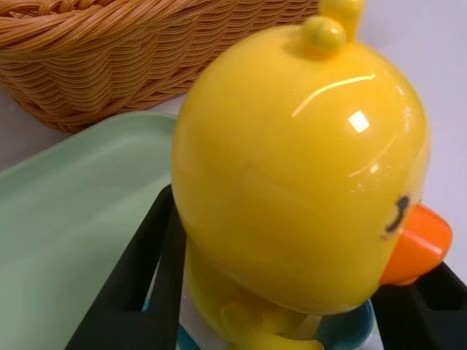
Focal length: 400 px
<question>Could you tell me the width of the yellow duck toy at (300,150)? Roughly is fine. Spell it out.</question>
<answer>Seven centimetres.</answer>
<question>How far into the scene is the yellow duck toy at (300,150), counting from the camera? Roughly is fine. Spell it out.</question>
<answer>Seven centimetres.</answer>
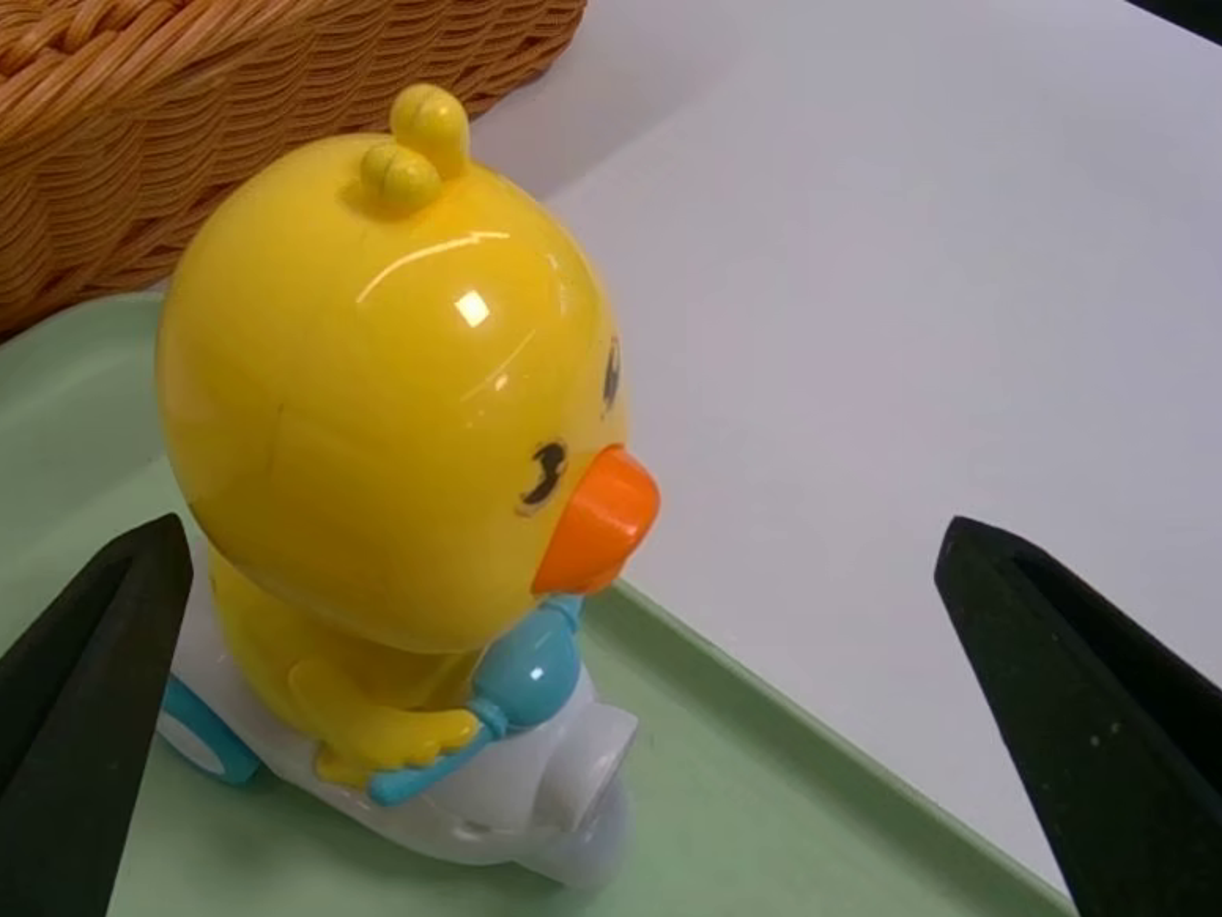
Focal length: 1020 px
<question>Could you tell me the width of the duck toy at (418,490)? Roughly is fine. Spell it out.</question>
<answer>Five centimetres.</answer>
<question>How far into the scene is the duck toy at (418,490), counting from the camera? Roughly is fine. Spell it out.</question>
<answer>Ten centimetres.</answer>
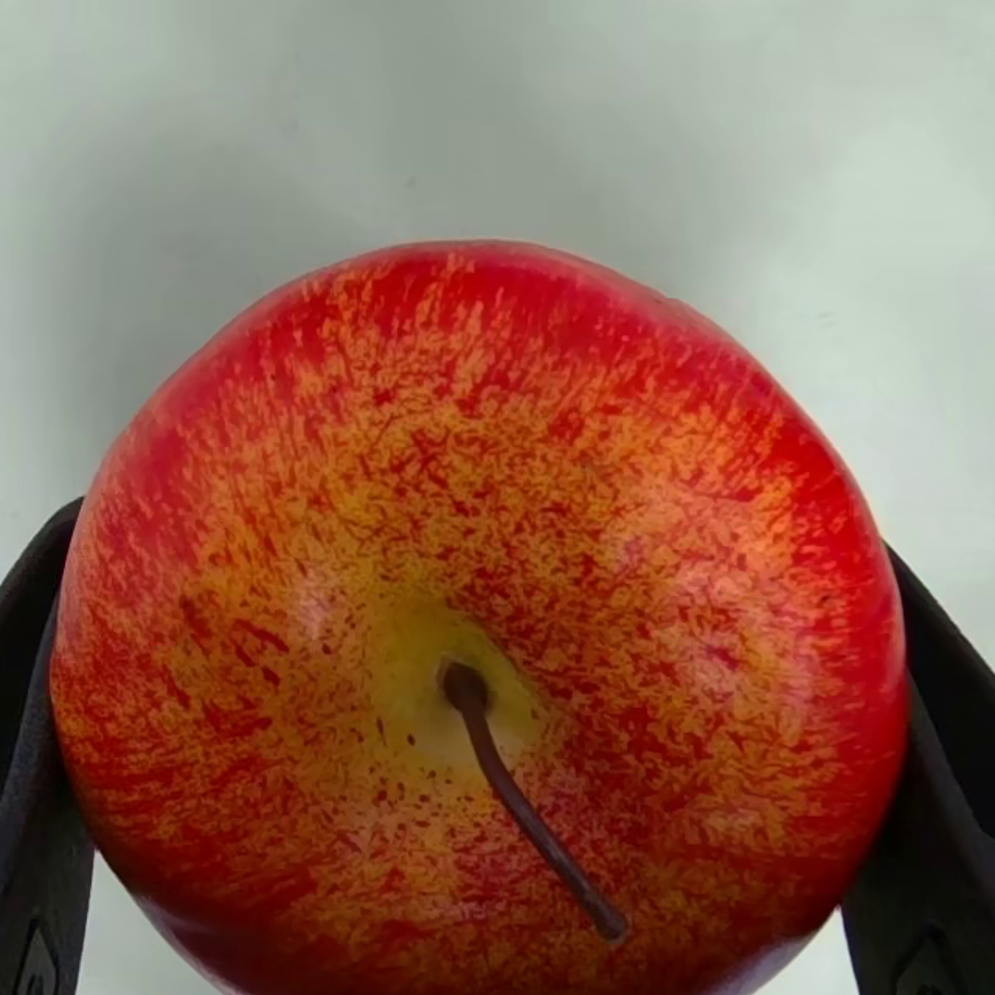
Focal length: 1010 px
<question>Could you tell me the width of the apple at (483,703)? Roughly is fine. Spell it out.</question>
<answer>Seven centimetres.</answer>
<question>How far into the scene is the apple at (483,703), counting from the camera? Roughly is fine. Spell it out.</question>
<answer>Eight centimetres.</answer>
